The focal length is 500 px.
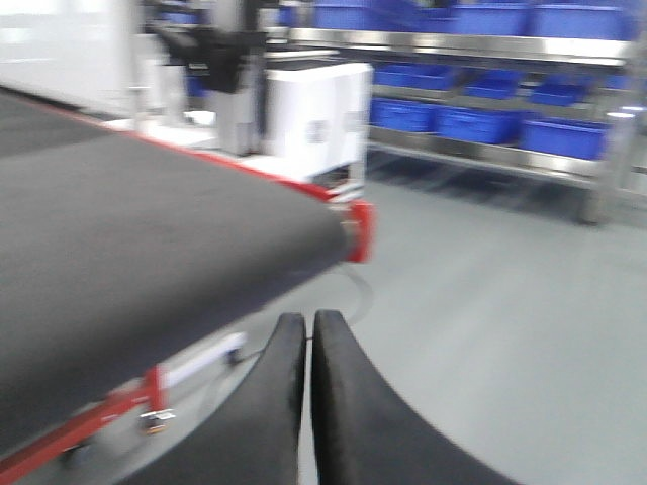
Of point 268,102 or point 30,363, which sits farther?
point 268,102

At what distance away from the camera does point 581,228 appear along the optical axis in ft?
8.631

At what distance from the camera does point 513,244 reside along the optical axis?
2.431 m

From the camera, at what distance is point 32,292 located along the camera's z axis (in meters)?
0.461

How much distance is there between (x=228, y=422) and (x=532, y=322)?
194.1cm

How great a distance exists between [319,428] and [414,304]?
1.855 meters

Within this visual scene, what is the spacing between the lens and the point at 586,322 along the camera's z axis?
1.823 meters

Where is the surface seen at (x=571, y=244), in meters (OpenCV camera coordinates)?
(1.252, 0.113, 2.451)

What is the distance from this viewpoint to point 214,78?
173.5 centimetres

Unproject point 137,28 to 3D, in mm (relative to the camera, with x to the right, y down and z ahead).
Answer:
(-359, -393, 1027)

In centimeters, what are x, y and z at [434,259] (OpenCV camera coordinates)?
(54.2, 17.3, 225.3)

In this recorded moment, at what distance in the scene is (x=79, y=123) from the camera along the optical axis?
111.2 cm

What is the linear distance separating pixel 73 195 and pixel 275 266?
334mm

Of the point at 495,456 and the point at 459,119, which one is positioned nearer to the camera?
the point at 495,456

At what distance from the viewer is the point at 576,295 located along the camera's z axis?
2001mm

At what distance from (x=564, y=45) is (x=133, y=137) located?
88.30 inches

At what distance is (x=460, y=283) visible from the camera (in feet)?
6.756

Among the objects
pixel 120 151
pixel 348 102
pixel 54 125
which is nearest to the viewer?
pixel 120 151

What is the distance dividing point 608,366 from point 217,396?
3.993ft

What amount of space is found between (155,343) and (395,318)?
1.455 meters

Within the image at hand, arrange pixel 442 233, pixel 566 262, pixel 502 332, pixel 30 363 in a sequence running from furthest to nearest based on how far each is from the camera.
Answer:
pixel 442 233 > pixel 566 262 > pixel 502 332 > pixel 30 363

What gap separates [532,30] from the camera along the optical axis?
251.7cm

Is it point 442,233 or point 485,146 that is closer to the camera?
point 442,233
